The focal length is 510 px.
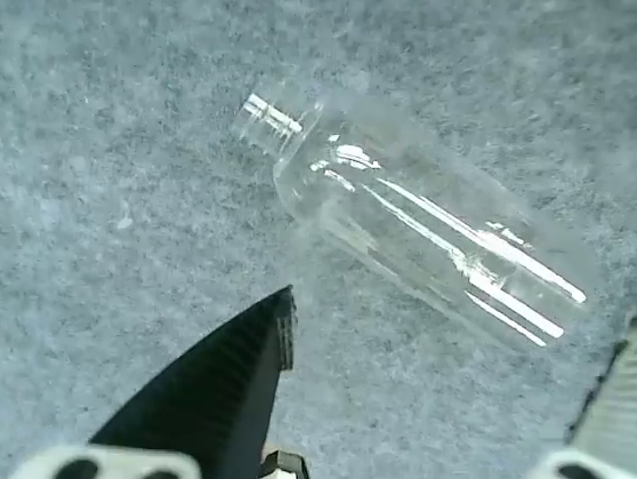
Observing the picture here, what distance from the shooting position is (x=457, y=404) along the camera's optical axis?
0.219 metres

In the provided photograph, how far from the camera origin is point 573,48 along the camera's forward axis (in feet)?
0.487

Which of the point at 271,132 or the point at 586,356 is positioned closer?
the point at 271,132

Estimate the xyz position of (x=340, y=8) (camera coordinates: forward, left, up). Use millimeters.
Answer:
(146, -6, 66)

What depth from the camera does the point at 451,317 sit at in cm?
19.7

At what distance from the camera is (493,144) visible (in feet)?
0.536

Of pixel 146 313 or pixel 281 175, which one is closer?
pixel 281 175

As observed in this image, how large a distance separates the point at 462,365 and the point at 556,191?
0.257 feet

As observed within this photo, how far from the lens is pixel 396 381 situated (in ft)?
0.706

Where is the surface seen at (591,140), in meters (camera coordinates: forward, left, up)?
(0.161, -0.084, 0.031)

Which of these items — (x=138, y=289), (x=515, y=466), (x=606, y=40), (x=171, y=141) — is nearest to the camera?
(x=606, y=40)

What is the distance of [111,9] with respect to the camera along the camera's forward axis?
0.149m

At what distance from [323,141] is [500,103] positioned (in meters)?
0.055

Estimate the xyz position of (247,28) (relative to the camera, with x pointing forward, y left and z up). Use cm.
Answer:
(14.9, 2.1, 6.2)

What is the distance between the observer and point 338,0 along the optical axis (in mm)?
145

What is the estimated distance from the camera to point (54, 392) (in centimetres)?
22.8

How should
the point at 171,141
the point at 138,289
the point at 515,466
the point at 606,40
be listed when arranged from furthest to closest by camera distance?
the point at 515,466 → the point at 138,289 → the point at 171,141 → the point at 606,40

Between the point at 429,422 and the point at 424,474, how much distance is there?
0.115 feet

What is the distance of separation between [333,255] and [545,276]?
0.075 m

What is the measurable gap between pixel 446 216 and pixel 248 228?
0.069 meters

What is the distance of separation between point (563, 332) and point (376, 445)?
9.5 centimetres

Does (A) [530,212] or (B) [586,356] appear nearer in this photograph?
(A) [530,212]

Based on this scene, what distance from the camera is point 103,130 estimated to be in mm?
167
